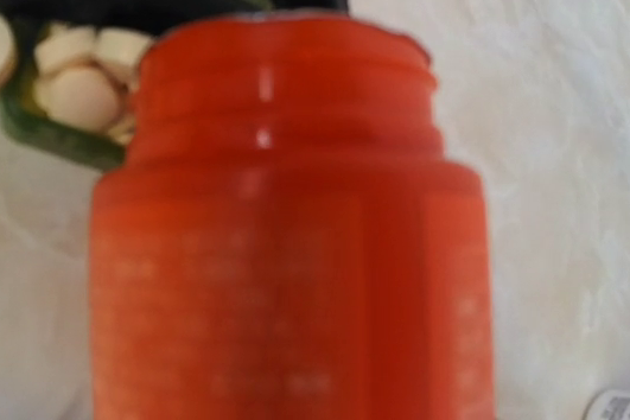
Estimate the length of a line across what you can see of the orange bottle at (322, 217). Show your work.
True span ≈ 4.7 cm
Edges: (93, 217), (484, 217)
Span in pixels = 484 - 93 = 391 px
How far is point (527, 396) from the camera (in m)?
0.16
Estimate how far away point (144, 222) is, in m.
0.06
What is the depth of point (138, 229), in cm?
6.3
